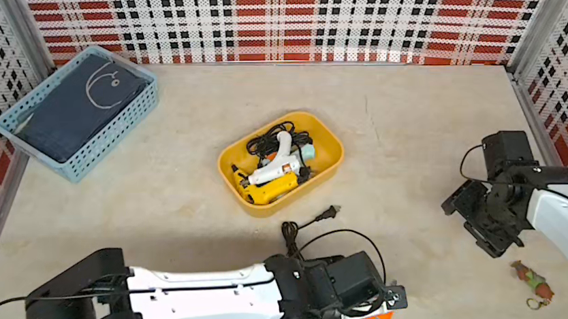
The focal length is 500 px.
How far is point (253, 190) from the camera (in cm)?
97.6
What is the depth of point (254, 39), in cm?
125.0
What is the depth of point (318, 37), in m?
1.247
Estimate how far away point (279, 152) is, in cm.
99.5
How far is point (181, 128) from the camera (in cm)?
112.2
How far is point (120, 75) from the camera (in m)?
1.126
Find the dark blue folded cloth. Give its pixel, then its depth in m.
(98, 87), 1.093 m
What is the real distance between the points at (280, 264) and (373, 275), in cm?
11.5
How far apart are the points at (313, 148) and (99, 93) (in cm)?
47.9
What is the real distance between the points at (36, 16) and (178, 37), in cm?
33.0
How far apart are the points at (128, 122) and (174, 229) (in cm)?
25.9
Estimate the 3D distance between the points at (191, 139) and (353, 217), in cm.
38.4
